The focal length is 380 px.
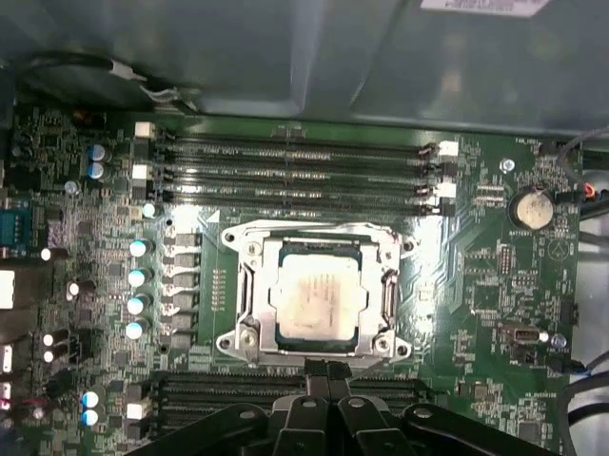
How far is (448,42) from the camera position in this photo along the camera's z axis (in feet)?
0.377

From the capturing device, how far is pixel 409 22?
0.347 feet

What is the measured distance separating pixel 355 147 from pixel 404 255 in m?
0.063

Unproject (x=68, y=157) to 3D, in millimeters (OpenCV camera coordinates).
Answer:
(-122, -40, 194)

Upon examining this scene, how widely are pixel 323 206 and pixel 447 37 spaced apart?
10.3cm

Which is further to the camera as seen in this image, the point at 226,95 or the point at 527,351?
the point at 527,351

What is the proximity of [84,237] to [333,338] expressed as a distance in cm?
14.0

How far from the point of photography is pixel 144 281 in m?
0.189

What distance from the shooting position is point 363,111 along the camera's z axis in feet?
0.610

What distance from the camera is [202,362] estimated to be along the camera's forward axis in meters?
0.199

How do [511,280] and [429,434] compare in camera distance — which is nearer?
[429,434]

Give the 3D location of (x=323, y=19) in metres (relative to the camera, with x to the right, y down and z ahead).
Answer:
(0.006, -0.062, 0.108)

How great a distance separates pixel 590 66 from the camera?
0.126 m

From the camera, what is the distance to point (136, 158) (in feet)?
0.641

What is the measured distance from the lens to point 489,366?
0.206 meters

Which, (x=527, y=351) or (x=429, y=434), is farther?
(x=527, y=351)

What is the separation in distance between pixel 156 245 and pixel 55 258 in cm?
5.0

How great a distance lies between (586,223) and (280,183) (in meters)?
0.184

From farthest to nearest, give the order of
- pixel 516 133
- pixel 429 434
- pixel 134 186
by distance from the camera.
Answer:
pixel 516 133
pixel 134 186
pixel 429 434

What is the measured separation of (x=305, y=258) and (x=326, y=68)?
0.299ft

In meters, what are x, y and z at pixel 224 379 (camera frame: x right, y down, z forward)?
(-0.041, 0.077, 0.197)

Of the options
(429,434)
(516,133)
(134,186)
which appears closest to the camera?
(429,434)

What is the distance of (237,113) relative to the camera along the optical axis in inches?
7.80
